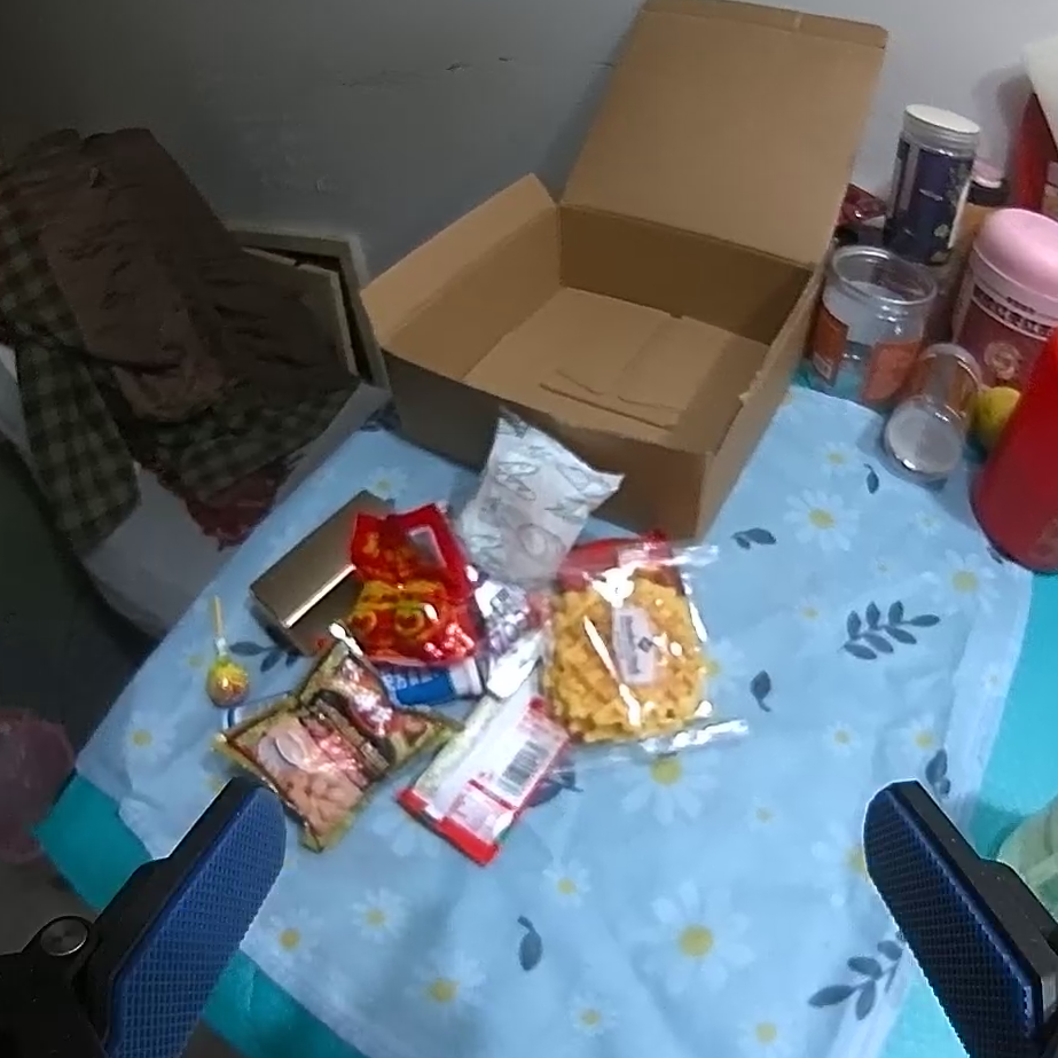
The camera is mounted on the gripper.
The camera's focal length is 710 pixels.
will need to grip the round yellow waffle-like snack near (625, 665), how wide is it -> 7.9 centimetres
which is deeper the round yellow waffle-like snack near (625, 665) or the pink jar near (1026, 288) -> the pink jar
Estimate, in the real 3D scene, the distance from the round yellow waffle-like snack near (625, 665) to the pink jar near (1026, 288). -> 39.7 centimetres
